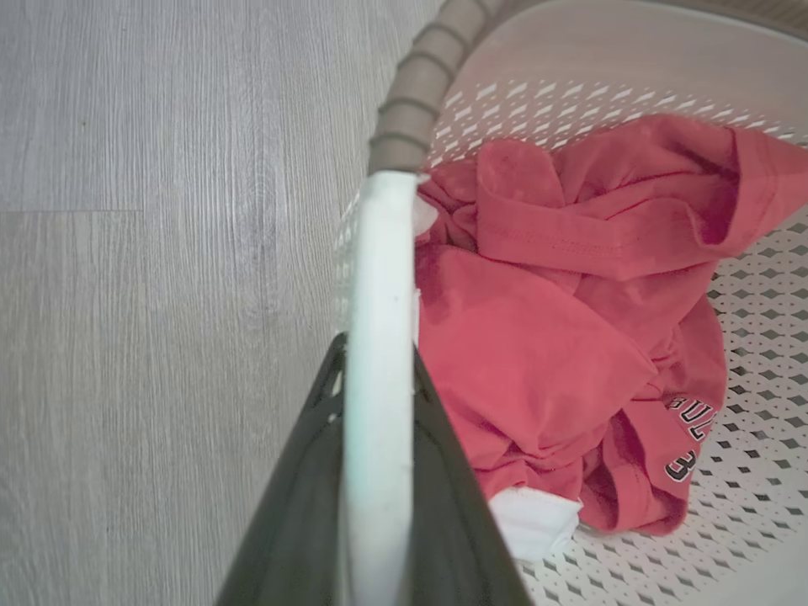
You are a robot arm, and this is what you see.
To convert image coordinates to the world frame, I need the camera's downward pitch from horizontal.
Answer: 69°
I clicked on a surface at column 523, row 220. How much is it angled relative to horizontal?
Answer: 31°
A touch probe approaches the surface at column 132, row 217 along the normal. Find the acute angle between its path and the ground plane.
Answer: 90°
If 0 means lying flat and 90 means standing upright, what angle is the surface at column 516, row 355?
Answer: 14°
